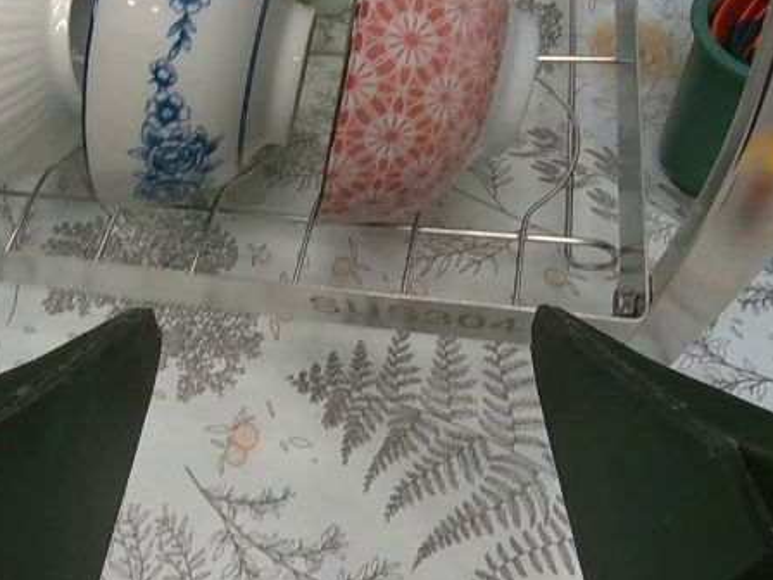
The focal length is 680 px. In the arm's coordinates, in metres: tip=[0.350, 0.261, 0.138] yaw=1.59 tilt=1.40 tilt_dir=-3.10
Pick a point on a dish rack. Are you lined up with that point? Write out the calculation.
Dish rack: at (449, 271)
Where the gripper would land, going straight down: (386, 450)
Offset right in the picture ≈ 0.028 m
Offset up in the picture ≈ 0.071 m
Picture right, in the arm's axes = (cos(yaw), sin(yaw)) = (cos(1.59), sin(1.59)) = (-0.019, 1.000)
Picture up, in the arm's axes = (-sin(yaw), cos(yaw)) = (-1.000, -0.019)
Move = offset right × picture right + offset up × picture up = 0.028 × (-0.019, 1.000) + 0.071 × (-1.000, -0.019) = (-0.072, 0.027) m
Goal = tip + move = (0.350, 0.261) + (-0.072, 0.027) = (0.278, 0.288) m
Distance to move = √((-0.072)² + 0.027²) = 0.077 m
Lined up (within 0.02 m)? 0.077 ≥ 0.02, so no
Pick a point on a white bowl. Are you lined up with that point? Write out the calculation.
White bowl: at (201, 30)
Where the gripper would land, going straight down: (386, 450)
Offset right in the picture ≈ -0.040 m
Offset up in the picture ≈ 0.088 m
Picture right, in the arm's axes = (cos(yaw), sin(yaw)) = (cos(1.59), sin(1.59)) = (-0.019, 1.000)
Picture up, in the arm's axes = (-sin(yaw), cos(yaw)) = (-1.000, -0.019)
Move = offset right × picture right + offset up × picture up = -0.040 × (-0.019, 1.000) + 0.088 × (-1.000, -0.019) = (-0.087, -0.042) m
Goal = tip + move = (0.350, 0.261) + (-0.087, -0.042) = (0.263, 0.219) m
Distance to move = √((-0.087)² + (-0.042)²) = 0.097 m
Lined up (within 0.02 m)? 0.097 ≥ 0.02, so no
